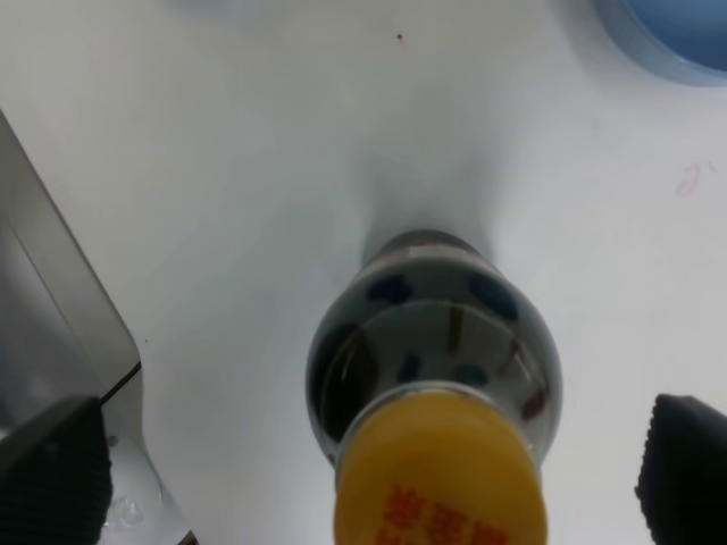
Along the gripper's forward direction, how far do the fingertips have left to the bottle located at x=437, y=341?
A: 0.7 in
B: 1.1 in
C: 0.3 in
D: 0.4 in
Answer: B
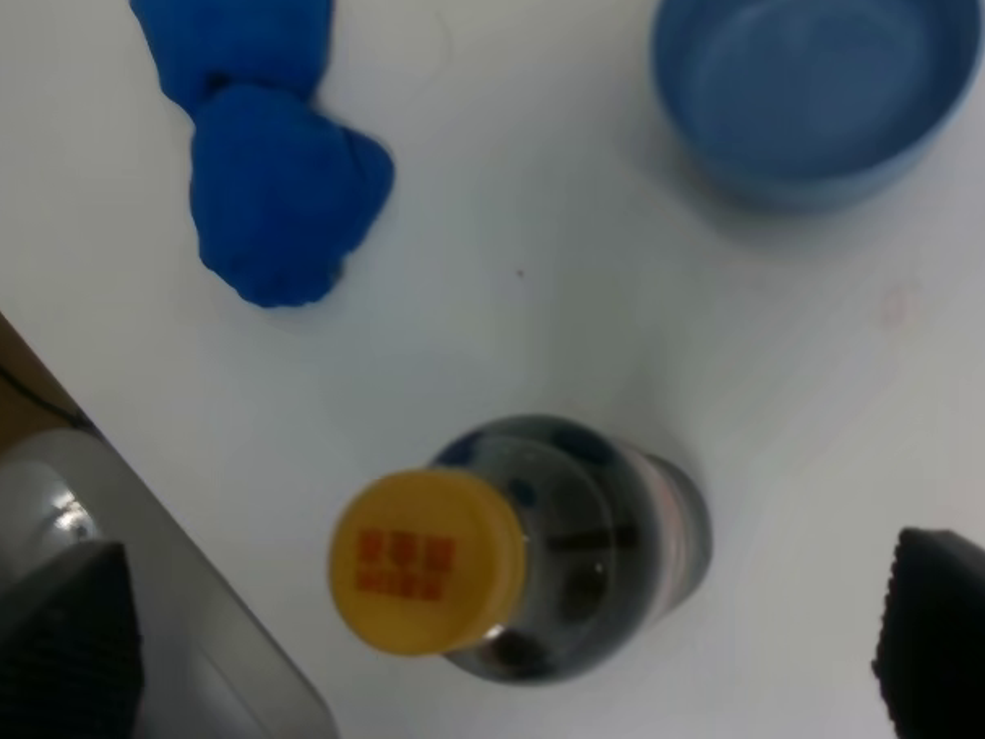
Along the gripper's forward direction, how far do the fingertips have left to the bottle located at x=524, y=569?
A: 1.8 in
B: 1.3 in
C: 2.6 in
D: 0.9 in
Answer: A
